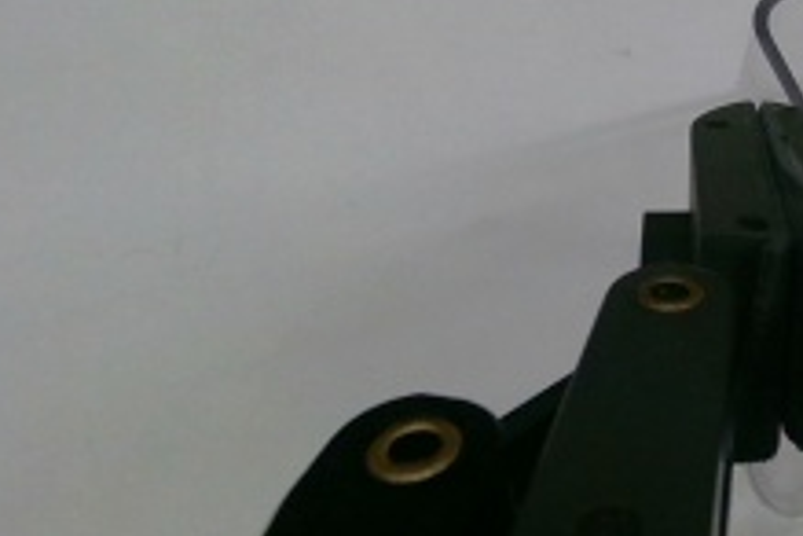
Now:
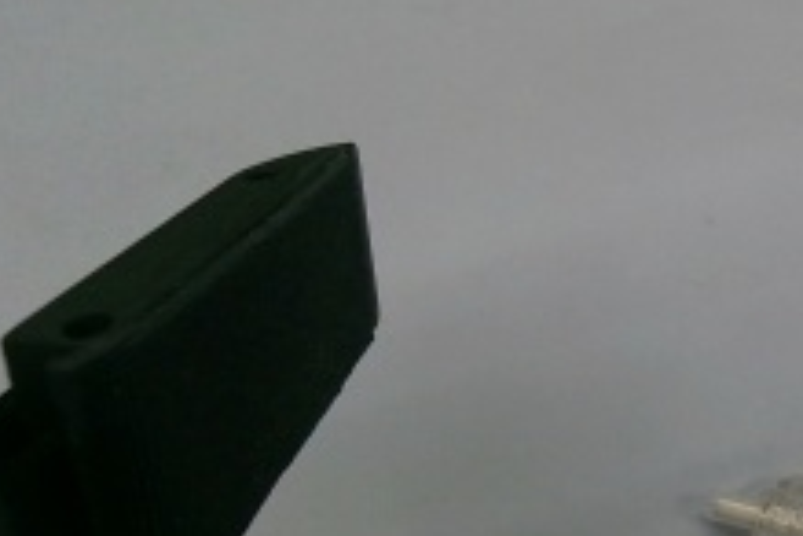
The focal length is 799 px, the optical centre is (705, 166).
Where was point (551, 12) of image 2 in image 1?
[323, 241]
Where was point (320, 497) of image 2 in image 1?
out of view
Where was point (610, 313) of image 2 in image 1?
out of view
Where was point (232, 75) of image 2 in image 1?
out of view
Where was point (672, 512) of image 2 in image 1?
out of view
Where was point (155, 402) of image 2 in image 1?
on the gripper
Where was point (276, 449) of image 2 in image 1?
on the gripper
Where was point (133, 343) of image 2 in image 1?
on the gripper
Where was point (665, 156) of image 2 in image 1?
hidden
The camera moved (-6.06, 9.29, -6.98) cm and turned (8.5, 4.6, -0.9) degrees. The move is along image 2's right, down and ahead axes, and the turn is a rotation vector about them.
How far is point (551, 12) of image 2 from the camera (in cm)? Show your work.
In image 1: (323, 241)
Lens distortion: small
Without the rotation = (323, 241) rotated by (-8.5, -4.6, 0.9) degrees = (227, 362)
Disparity in y = 362 - 12 = 350 px
Pixels from centre = 362 - 166 = 196 px
Depth = (focal length · move down - pixels from centre · move ahead) / disparity = (799 · 9.29 - 196 · (-6.98)) / 350 = (7422.71 - (-1368.08)) / 350 = 8790.79 / 350 = 25.1 cm
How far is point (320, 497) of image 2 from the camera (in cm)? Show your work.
In image 1: out of view, so can't triangulate
Depth ≈ 15.5 cm
